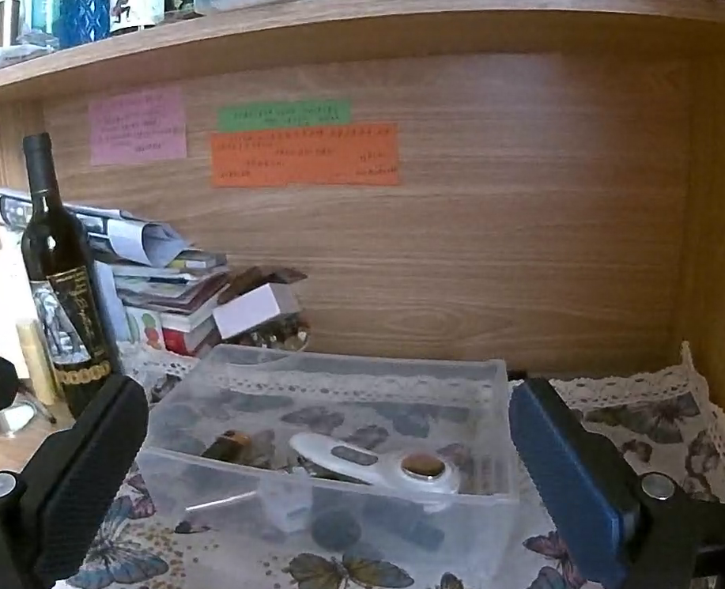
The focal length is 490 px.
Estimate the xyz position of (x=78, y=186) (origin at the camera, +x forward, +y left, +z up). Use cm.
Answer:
(54.9, 37.0, 13.7)

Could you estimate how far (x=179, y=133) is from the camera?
50.0 cm

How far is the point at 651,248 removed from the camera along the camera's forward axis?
0.450 meters

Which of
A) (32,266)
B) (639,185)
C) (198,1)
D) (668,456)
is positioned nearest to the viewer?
(198,1)

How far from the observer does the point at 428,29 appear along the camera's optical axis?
0.288 metres

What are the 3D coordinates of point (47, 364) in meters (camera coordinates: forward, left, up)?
(0.450, 0.341, -0.083)

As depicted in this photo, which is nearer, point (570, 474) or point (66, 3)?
point (570, 474)

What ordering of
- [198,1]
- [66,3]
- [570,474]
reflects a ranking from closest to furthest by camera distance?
1. [570,474]
2. [198,1]
3. [66,3]

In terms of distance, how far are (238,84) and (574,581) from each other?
1.744 feet

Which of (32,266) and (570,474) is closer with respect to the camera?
(570,474)

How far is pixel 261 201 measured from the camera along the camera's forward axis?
0.515 meters

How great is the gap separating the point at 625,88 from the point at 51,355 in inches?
24.43

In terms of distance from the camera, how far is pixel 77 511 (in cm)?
7.1

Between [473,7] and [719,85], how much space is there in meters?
0.279

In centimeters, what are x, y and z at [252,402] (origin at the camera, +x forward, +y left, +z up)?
(46.3, 10.6, -10.7)

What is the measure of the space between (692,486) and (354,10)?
417 mm

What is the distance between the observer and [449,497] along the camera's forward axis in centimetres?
25.3

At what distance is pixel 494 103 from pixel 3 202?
52.8 centimetres

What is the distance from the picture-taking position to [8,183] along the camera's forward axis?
1.549 ft

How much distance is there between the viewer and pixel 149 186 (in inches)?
20.95

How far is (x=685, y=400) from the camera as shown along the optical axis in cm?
38.5

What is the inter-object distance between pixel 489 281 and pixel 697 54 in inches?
12.41

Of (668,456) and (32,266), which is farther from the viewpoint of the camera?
(32,266)
